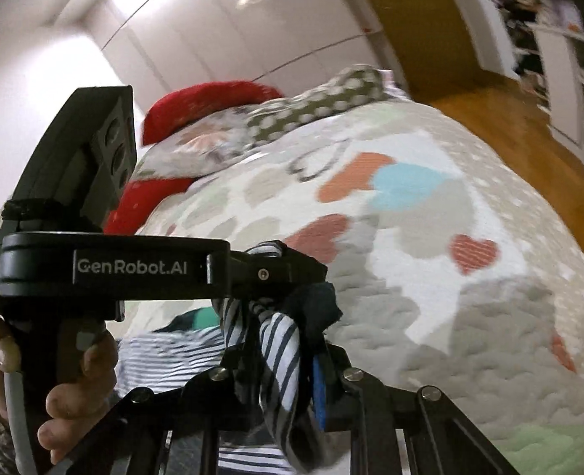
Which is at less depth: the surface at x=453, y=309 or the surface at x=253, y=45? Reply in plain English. The surface at x=453, y=309 is nearer the lens.
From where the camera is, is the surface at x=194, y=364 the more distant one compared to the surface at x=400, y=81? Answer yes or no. no
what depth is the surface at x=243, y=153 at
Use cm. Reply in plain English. About 74.6 cm.
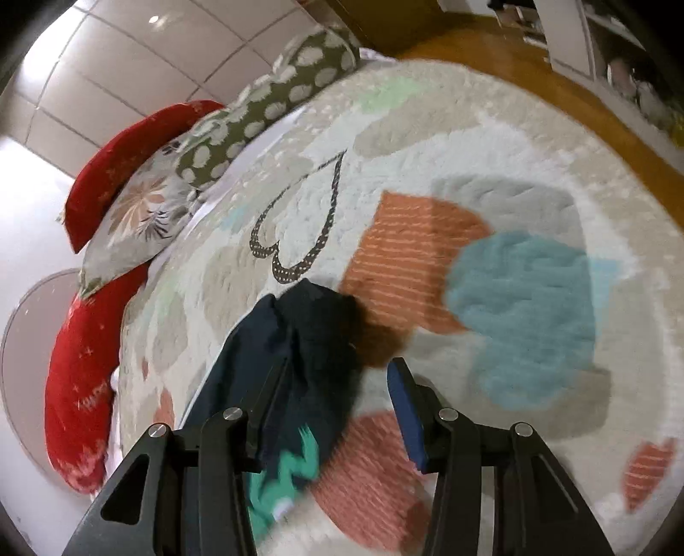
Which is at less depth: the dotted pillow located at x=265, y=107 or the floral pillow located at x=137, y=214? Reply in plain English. The dotted pillow is nearer the lens.
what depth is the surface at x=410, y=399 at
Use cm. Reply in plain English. About 8.5 cm.
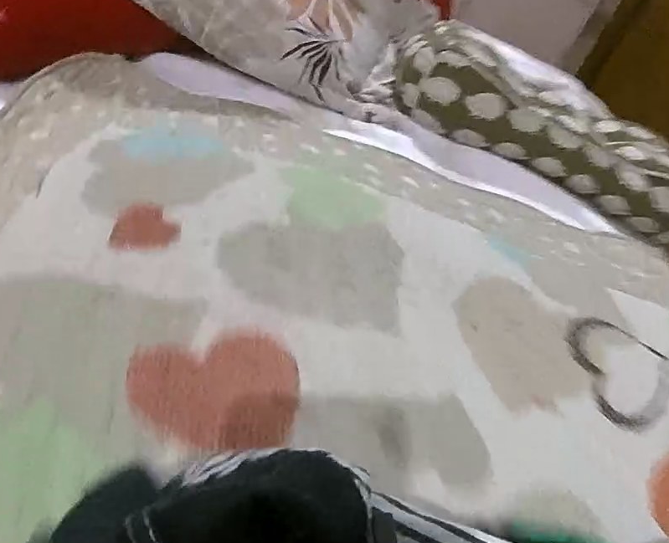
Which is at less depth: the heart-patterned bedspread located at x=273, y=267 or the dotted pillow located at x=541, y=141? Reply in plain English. The heart-patterned bedspread is nearer the lens.
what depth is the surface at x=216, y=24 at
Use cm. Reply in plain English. About 48.0 cm.
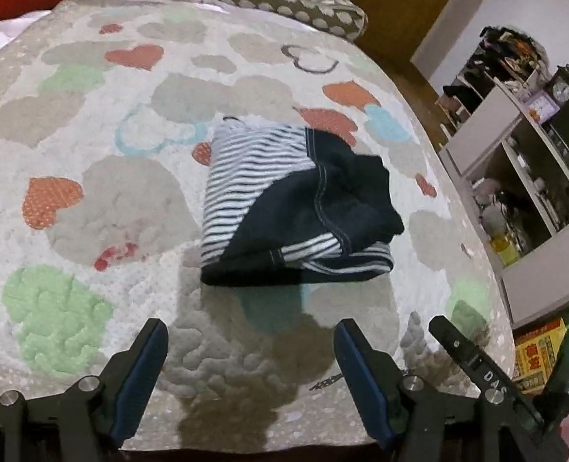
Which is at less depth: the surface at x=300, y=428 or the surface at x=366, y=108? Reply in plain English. The surface at x=300, y=428 is nearer the lens.
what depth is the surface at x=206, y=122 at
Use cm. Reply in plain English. About 31.0 cm.
